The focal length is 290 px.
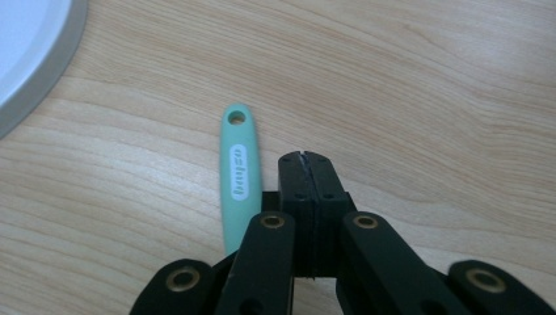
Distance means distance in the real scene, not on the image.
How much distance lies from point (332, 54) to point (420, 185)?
0.262 ft

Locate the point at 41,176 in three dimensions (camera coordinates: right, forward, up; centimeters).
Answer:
(-10.4, 12.5, -0.9)

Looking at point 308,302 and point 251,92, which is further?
point 251,92

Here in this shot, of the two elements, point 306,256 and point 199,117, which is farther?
point 199,117

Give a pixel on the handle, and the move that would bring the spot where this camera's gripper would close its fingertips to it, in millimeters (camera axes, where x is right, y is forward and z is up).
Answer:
[239, 171], offset (-25, 6, 1)

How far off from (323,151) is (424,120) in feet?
0.174

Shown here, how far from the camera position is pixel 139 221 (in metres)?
0.118

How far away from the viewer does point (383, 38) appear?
0.512ft

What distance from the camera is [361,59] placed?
150mm

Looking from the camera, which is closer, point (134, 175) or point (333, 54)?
point (134, 175)

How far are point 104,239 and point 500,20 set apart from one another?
0.233 m

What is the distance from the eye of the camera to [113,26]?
0.157 metres

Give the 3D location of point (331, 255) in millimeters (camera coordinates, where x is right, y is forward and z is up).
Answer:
(14, 77, -27)

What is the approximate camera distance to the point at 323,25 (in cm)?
15.9

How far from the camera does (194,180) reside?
0.125 metres

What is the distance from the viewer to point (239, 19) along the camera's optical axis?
0.160m

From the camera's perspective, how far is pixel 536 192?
125 millimetres
